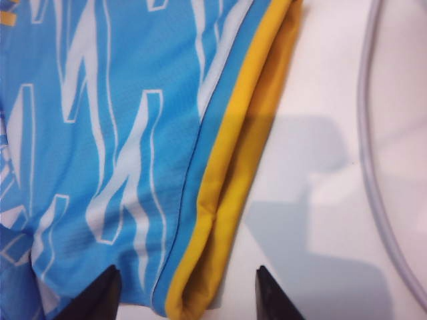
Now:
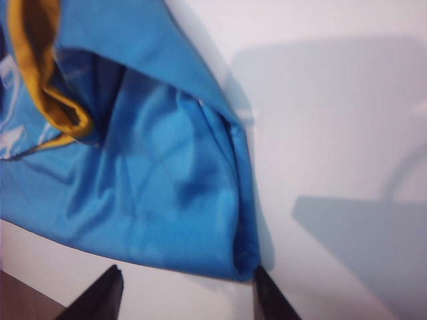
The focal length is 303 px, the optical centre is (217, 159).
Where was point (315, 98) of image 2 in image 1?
out of view
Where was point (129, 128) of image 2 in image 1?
out of view
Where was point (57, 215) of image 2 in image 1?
out of view
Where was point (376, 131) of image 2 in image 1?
out of view
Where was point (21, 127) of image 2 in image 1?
out of view
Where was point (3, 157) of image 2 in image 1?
out of view
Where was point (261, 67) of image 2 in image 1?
out of view
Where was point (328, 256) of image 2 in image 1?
out of view
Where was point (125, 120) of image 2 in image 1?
out of view
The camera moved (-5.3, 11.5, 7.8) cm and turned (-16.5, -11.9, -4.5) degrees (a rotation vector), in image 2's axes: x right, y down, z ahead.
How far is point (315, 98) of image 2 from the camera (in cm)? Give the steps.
Same point in image 1: out of view, so can't triangulate
Depth by eye ≈ 12.9 cm
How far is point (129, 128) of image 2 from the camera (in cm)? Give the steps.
Same point in image 1: out of view, so can't triangulate
Depth by eye ≈ 20.2 cm
